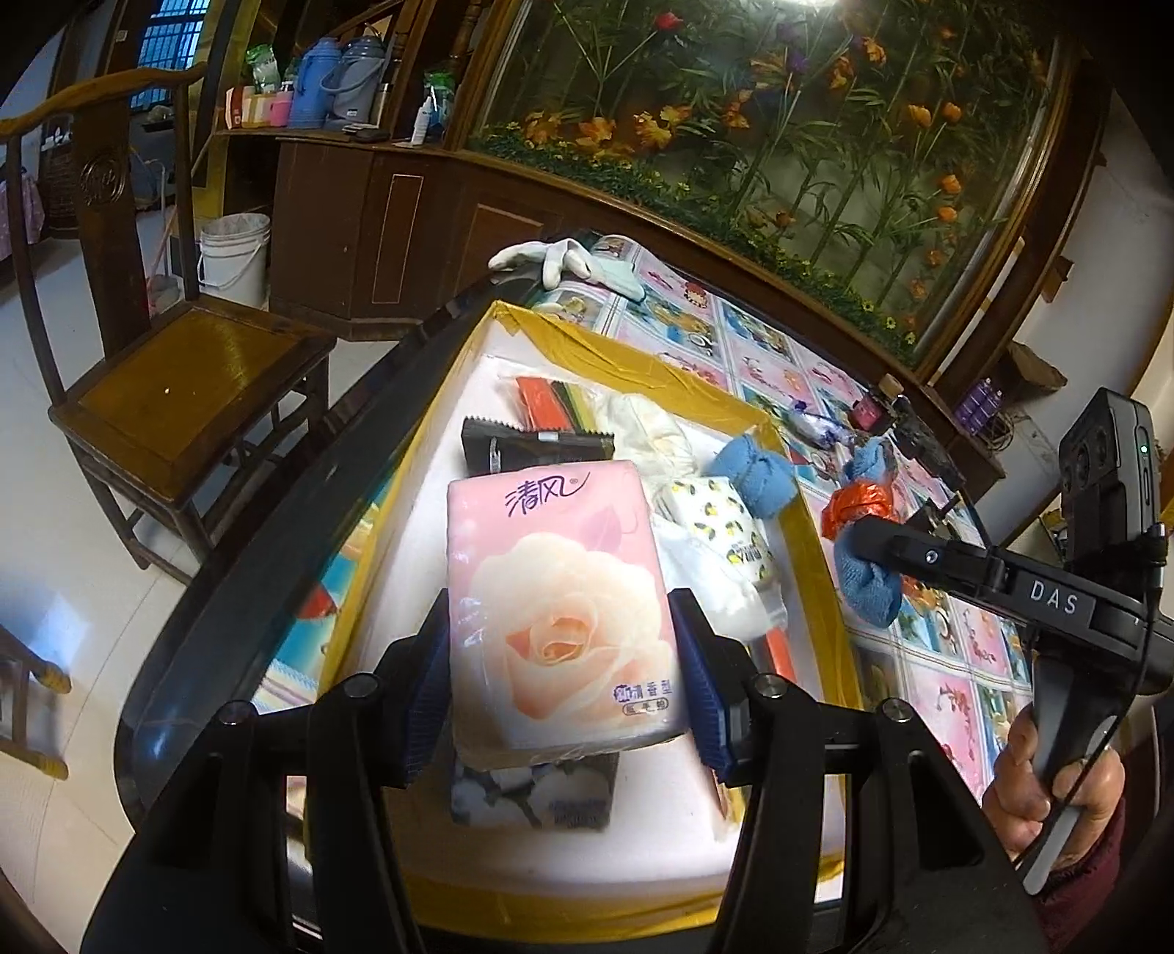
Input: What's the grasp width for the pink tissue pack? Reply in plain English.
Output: The width across the pink tissue pack works out to 2.0 inches.
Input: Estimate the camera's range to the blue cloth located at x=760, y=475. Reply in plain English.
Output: The depth at the blue cloth located at x=760, y=475 is 10.6 inches.
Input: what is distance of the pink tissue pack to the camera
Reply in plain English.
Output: Seen from the camera, the pink tissue pack lies at a depth of 3.8 inches.
